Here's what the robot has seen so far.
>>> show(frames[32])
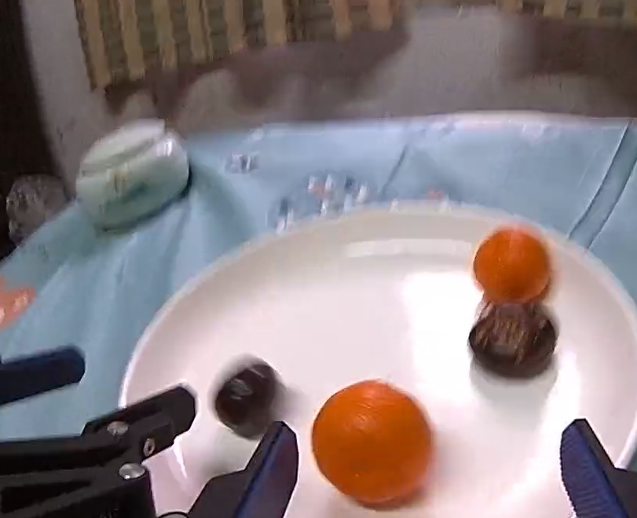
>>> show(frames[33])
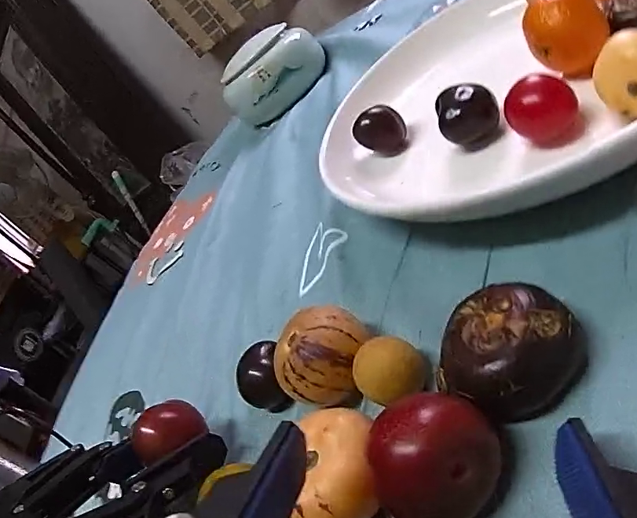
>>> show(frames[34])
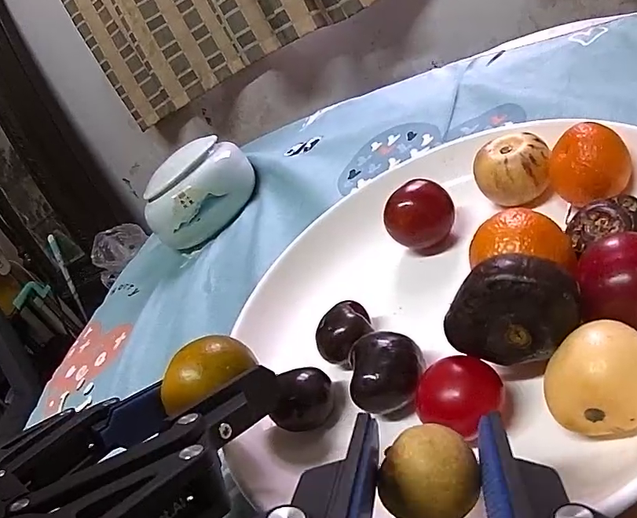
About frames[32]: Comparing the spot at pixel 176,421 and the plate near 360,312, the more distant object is the plate near 360,312.
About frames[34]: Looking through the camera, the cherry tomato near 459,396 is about fifteen centimetres away.
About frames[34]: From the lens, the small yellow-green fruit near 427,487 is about ten centimetres away.
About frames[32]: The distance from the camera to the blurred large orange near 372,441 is sixteen centimetres.
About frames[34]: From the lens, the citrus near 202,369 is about eighteen centimetres away.
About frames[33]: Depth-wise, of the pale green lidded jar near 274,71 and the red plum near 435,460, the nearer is the red plum.
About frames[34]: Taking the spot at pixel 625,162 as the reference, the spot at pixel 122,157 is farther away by one hundred thirty-four centimetres.
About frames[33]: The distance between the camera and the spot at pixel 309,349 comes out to eighteen centimetres.
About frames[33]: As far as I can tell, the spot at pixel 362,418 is sixteen centimetres from the camera.
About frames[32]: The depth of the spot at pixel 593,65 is eighty-one centimetres.
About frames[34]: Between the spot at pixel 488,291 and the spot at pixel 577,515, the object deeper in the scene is the spot at pixel 488,291.
